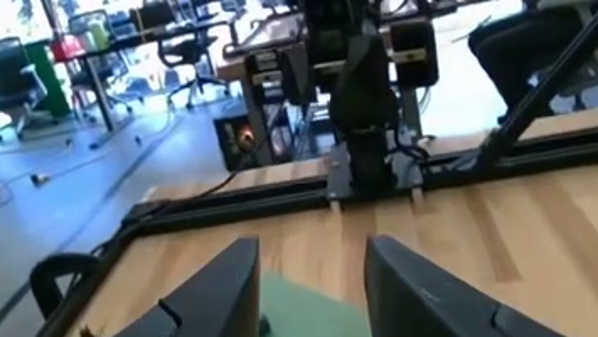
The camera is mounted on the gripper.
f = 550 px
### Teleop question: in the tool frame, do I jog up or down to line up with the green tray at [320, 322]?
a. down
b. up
a.

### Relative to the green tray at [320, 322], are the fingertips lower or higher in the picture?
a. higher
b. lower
a.

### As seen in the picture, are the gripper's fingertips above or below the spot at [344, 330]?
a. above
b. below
a.

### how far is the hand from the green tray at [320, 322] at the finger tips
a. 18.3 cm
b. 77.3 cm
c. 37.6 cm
c.

